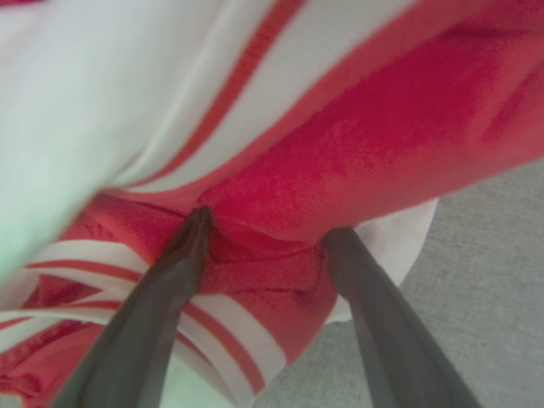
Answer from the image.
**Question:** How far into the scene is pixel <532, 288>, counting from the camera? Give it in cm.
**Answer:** 9.2 cm

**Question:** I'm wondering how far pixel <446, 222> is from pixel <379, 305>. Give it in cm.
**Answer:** 4.2 cm

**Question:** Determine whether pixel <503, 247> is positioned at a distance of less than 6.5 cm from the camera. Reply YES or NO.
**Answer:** NO

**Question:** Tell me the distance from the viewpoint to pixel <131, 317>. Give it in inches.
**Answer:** 2.5 in

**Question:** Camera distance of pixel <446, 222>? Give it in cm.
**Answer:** 8.9 cm

